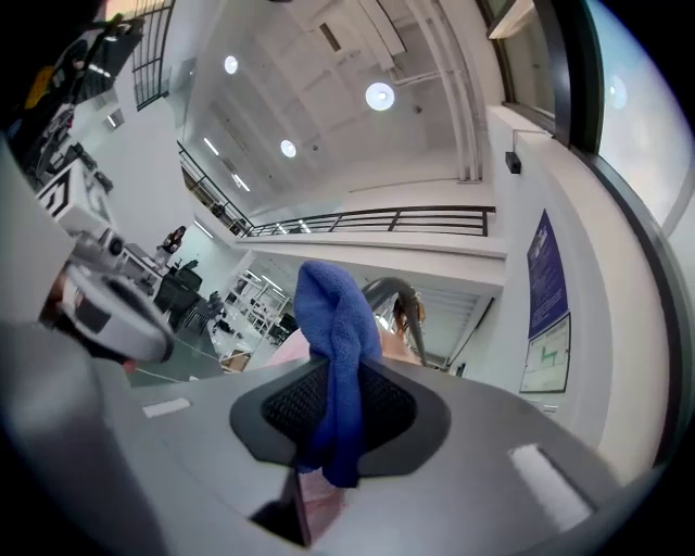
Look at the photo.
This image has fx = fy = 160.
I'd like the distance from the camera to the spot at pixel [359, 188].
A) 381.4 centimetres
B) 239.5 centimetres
A)
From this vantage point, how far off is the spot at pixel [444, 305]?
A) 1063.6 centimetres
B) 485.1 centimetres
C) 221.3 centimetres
C)
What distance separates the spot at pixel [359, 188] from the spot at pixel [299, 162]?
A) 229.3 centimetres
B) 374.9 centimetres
A)
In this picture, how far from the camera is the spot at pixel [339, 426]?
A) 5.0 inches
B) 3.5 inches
B)
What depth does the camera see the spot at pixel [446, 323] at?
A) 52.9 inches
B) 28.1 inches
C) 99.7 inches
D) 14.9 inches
C)
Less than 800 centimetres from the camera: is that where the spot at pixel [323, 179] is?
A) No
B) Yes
B)
